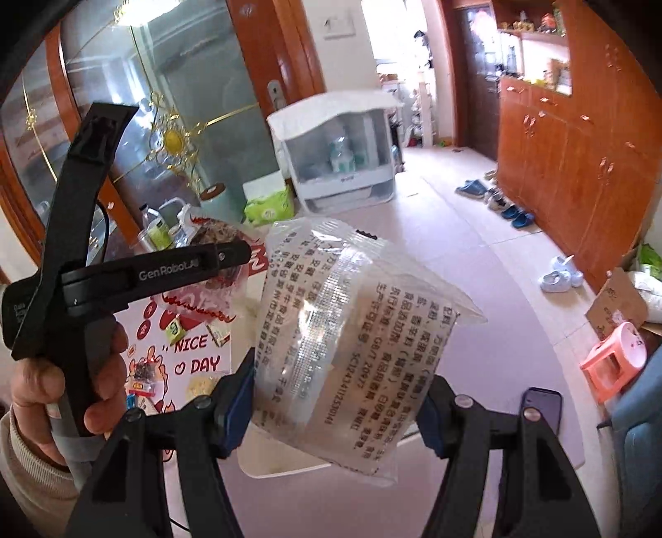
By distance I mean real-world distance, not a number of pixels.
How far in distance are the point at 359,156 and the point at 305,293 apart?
549 mm

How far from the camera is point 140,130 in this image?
1.679ft

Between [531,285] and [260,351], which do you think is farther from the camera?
[531,285]

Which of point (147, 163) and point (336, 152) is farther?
point (147, 163)

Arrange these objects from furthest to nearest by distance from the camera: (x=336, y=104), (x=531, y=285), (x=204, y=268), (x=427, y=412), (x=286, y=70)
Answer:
1. (x=531, y=285)
2. (x=286, y=70)
3. (x=336, y=104)
4. (x=204, y=268)
5. (x=427, y=412)

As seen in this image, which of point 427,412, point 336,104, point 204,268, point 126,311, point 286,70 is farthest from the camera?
point 126,311

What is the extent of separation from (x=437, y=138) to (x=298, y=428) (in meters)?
3.486

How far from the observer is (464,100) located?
6.898 ft

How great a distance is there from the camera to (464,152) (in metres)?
2.428

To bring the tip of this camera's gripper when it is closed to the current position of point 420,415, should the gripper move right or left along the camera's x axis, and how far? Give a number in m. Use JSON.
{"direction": "right", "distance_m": 0.033}

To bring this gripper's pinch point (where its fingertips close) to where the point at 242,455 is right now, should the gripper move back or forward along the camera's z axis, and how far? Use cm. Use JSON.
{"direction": "forward", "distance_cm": 9.8}

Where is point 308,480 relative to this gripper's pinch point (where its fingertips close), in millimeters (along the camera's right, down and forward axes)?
(-32, 223, 132)

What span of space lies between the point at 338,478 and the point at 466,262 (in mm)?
434

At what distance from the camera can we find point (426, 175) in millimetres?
2154

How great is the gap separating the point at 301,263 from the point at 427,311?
49mm

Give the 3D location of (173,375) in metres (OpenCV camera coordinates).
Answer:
(-0.318, 0.183, 0.412)

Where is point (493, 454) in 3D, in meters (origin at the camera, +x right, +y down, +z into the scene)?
(0.211, 0.223, 0.224)

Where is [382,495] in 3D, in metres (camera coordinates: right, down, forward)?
(0.063, 0.264, 0.230)

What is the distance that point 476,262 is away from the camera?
1.451 feet

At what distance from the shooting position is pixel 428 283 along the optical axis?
0.302 ft

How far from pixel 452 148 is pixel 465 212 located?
1.518m

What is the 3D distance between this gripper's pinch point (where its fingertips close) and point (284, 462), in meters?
0.250

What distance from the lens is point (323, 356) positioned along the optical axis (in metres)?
0.085

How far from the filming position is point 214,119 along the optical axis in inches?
22.29

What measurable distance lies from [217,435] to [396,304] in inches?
2.86

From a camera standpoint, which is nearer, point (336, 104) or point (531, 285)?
point (336, 104)

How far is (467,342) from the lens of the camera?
34.5 centimetres
